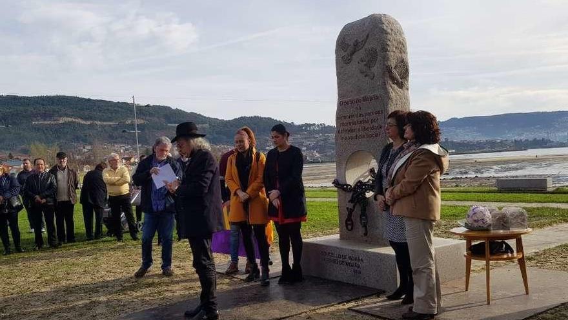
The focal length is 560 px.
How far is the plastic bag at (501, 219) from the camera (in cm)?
543.8
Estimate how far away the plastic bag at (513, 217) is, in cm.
543.0
